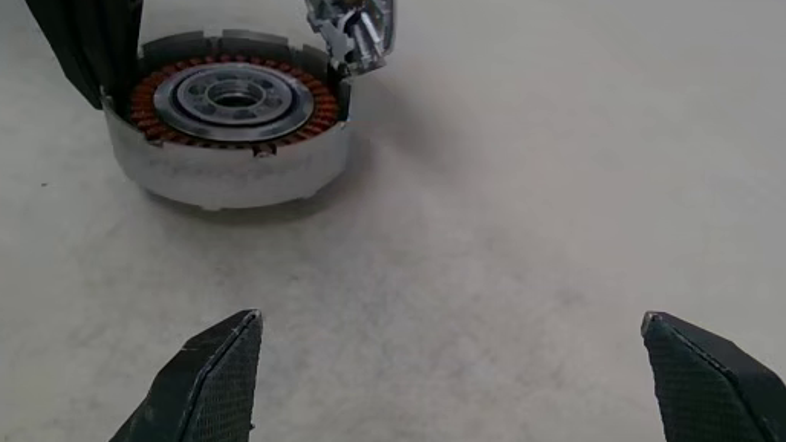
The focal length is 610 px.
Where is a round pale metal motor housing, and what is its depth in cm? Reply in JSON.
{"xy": [248, 143], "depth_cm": 19.1}
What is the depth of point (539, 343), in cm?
18.2
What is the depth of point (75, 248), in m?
0.182
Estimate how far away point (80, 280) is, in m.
0.174
